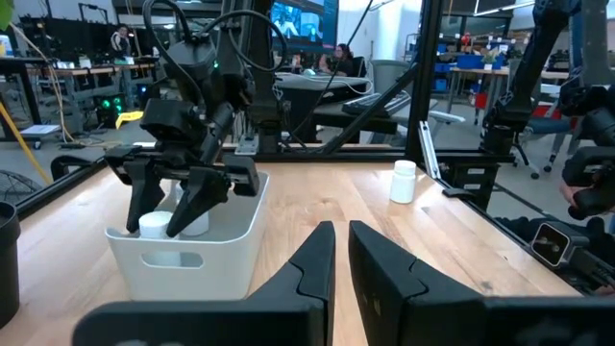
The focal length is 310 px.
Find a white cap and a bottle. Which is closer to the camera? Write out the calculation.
White cap: pixel (155, 221), depth: about 32.9 cm
Bottle: pixel (405, 172), depth: about 55.7 cm
Comparison: 32.9 < 55.7
Answer: white cap
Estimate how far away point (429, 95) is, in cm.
73.7
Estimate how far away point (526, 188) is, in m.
2.633
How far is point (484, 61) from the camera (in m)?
3.899
